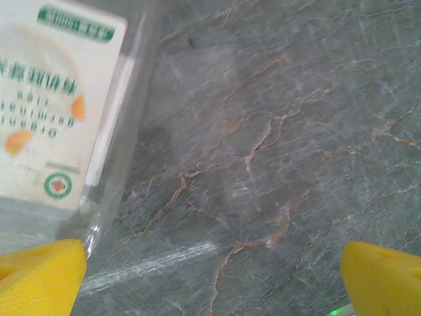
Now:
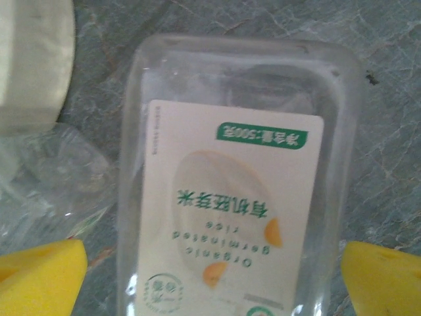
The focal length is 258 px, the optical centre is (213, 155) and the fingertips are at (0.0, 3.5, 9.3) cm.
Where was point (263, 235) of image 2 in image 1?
[70, 109]
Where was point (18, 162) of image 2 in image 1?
out of view
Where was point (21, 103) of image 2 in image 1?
out of view
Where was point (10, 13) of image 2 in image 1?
out of view
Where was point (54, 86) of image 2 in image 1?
out of view
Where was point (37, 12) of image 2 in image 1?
out of view
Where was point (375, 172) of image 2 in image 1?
[187, 112]
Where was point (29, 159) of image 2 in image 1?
out of view
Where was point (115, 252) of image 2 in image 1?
out of view
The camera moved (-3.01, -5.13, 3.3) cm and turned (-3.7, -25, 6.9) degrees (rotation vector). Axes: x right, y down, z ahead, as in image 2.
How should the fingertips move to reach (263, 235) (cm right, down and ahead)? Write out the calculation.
Match in image 1: (70, 109)
Lens distortion: small
With the camera's turn undone = (70, 109) rotated by (3.7, 25, -6.9) degrees = (189, 108)
Parallax in y = 108 - 235 = -127 px
Pixels from centre = 108 - 155 = -47 px
Depth = (focal length · move down - pixels from centre · move ahead) / parallax = (258 · (-5.13) - (-47) · 3.3) / (-127) = (-1323.54 - (-155.1)) / (-127) = -1168.44 / (-127) = 9.2 cm
Right of the camera = (x - centre x) · depth / focal length = (263 - 213) · 9.2 / 258 = 1.8 cm
Down from the camera = (y - centre y) · depth / focal length = (235 - 155) · 9.2 / 258 = 2.9 cm
Offset = (right, down, depth) - fingertips = (1.8, 2.9, 9.2) - (0.0, 3.5, 9.3) = (1.8, -0.6, -0.1) cm
Between the fingers? yes
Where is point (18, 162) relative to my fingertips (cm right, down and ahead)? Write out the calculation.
Match in image 1: out of view, so can't triangulate
Estimated depth ≈ 13.6 cm
Right of the camera = (x - centre x) · depth / focal length = (18 - 213) · 13.6 / 258 = -10.3 cm
Down from the camera = (y - centre y) · depth / focal length = (162 - 155) · 13.6 / 258 = 0.4 cm
Offset = (right, down, depth) - fingertips = (-10.3, 0.4, 13.6) - (0.0, 3.5, 9.3) = (-10.3, -3.1, 4.3) cm
Between the fingers? no
